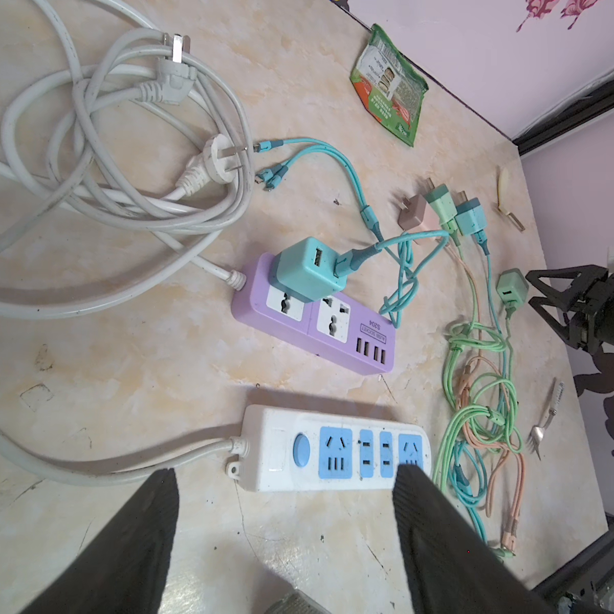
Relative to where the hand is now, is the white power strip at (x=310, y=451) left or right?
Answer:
Right, judging by the image.
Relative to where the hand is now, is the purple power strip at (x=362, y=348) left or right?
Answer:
Right, judging by the image.
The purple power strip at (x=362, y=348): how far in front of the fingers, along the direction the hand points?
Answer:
Approx. 188 mm.
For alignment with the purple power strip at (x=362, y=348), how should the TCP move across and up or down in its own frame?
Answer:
Move the gripper 72 mm to the right and 90 mm down.
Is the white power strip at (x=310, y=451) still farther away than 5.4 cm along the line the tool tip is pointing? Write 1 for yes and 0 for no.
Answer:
1
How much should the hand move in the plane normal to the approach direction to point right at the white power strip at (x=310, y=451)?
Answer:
The sideways and vertical offset from the gripper's axis to the white power strip at (x=310, y=451) is 22 mm to the right and 123 mm down.
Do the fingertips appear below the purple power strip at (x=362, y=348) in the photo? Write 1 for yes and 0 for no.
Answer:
1.
